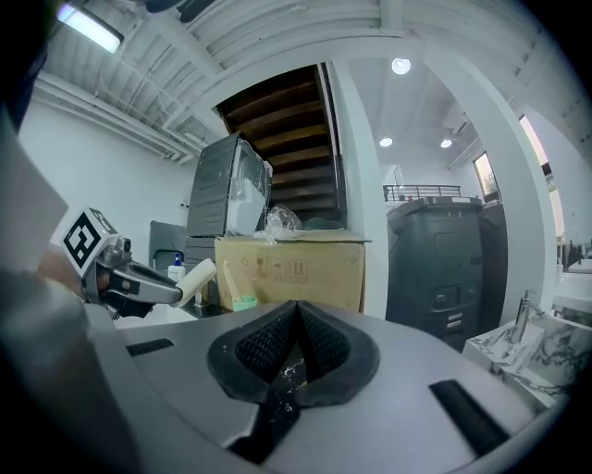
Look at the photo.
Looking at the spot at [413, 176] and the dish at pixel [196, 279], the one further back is the spot at [413, 176].
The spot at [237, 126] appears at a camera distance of 1.5 m.
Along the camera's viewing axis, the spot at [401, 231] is 0.6 m out.
